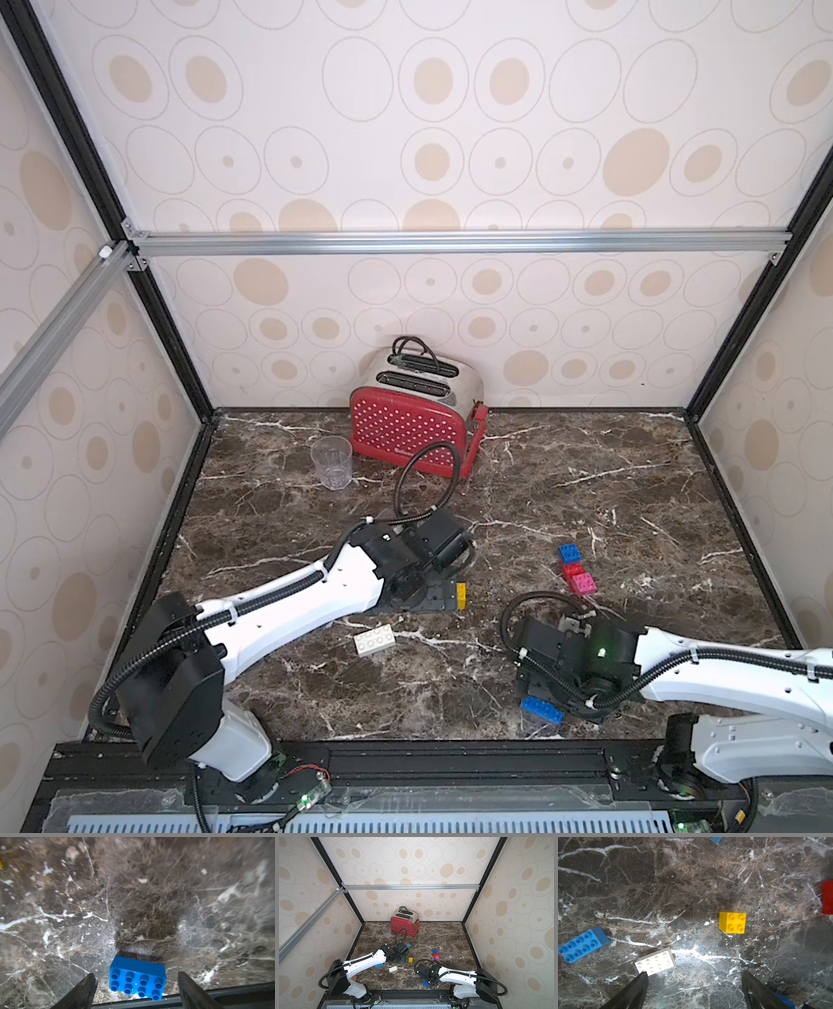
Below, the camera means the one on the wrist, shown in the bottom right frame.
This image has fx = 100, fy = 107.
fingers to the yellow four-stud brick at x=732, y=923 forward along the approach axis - 0.08 m
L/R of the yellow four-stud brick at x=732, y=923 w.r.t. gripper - Right
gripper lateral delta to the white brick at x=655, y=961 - 0.07 m left
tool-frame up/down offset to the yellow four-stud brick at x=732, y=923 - 0.02 m up
